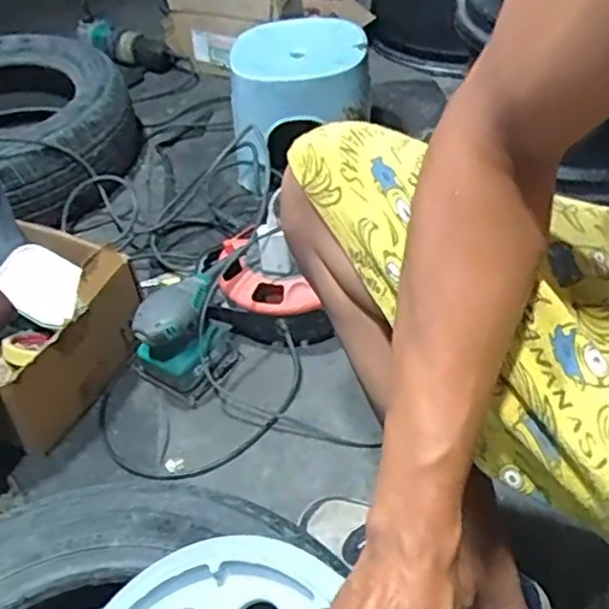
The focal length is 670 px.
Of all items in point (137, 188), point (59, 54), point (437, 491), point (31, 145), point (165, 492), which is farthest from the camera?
point (59, 54)

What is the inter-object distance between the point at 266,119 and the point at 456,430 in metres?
0.845

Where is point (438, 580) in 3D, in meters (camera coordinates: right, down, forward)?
(0.074, 0.151, 0.355)

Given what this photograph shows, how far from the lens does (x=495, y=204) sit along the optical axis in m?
0.359

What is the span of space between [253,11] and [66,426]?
0.962 meters

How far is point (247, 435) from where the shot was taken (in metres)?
0.830

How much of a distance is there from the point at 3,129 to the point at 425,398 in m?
1.344

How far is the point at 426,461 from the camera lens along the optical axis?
0.363 meters

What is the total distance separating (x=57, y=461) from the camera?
0.819 metres

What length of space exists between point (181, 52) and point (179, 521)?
1262 millimetres

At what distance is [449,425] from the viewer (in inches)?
14.37

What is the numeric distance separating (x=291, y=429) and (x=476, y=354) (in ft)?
1.598

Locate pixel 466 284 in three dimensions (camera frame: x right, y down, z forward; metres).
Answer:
(0.088, -0.010, 0.368)

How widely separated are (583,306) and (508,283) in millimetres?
86

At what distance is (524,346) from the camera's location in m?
0.408

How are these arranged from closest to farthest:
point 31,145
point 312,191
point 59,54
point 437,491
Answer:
point 437,491 < point 312,191 < point 31,145 < point 59,54

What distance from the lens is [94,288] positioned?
832 millimetres

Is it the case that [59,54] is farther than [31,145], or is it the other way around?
[59,54]

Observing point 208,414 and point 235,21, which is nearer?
point 208,414

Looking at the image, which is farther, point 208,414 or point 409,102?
point 409,102

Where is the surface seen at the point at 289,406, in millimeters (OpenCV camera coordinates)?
(-19, 131, 852)

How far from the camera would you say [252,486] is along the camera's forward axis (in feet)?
2.559

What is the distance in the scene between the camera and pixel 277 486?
77.9cm
